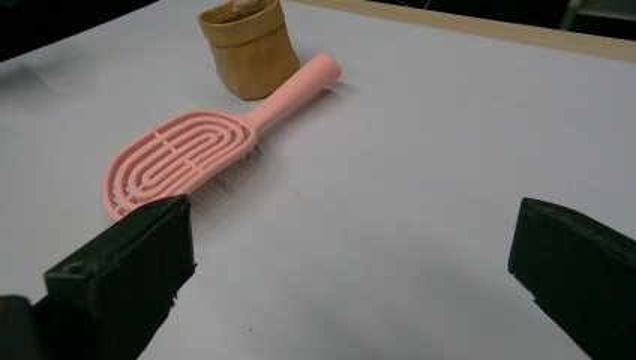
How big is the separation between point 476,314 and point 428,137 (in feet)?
0.45

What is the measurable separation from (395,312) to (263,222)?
102 mm

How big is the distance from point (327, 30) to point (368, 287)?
340 mm

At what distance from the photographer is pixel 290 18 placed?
0.46 meters

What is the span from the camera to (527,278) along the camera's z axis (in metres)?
0.08

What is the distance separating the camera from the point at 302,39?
405mm

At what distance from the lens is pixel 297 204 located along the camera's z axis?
0.748 feet

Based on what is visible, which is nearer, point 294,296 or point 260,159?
point 294,296

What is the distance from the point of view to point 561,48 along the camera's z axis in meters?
0.31

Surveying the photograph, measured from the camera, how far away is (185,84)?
1.221 ft

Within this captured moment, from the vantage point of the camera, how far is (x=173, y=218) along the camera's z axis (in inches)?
2.92

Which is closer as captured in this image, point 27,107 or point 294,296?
point 294,296

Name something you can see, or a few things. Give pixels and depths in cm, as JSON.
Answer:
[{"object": "brush", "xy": [186, 158], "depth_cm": 23.0}]

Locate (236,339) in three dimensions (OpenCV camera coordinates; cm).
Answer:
(-4.3, 8.5, 17.2)

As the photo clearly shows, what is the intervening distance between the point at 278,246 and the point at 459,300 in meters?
0.11

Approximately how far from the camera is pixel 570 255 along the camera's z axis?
71 millimetres

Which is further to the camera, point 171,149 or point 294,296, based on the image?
point 171,149

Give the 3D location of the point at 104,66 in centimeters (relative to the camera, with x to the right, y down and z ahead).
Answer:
(-29.3, -15.5, 44.4)
